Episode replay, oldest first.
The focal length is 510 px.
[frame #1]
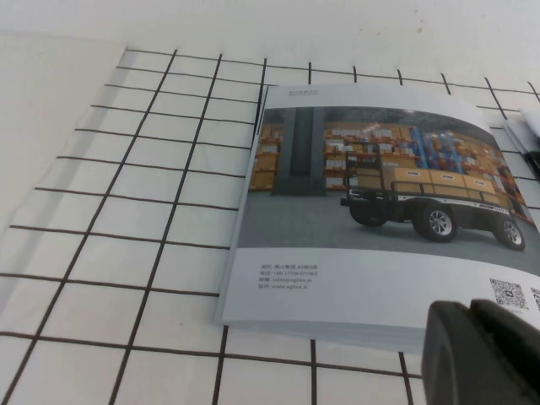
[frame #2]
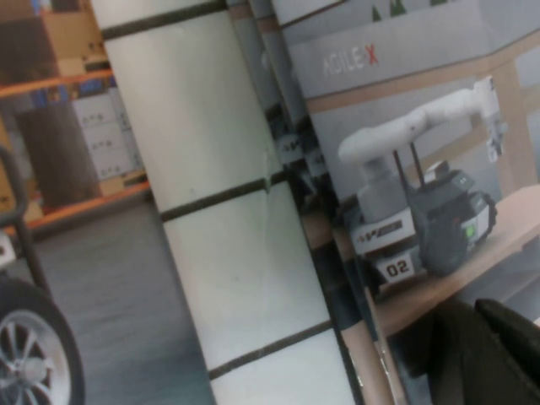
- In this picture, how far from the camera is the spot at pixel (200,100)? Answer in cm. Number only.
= 11.5
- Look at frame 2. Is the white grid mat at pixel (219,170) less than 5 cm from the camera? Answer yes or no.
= no
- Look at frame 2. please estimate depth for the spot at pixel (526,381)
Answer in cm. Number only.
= 7.9
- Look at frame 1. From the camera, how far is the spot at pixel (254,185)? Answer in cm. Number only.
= 36.9
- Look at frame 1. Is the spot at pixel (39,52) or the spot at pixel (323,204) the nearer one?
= spot at pixel (323,204)
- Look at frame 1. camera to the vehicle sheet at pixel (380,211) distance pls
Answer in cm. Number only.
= 33.6
